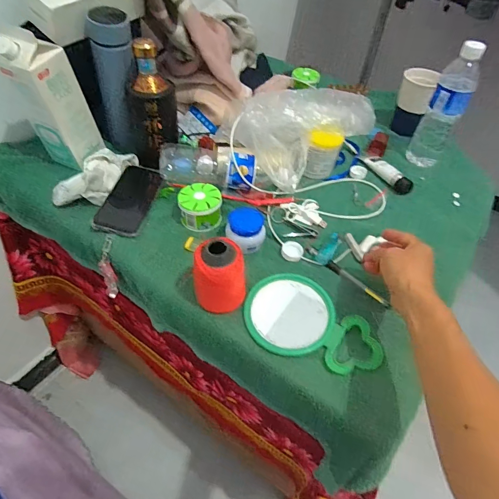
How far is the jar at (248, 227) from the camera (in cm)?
53.1
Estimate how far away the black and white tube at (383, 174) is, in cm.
67.4
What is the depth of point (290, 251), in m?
0.526
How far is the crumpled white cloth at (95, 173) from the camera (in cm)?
60.2
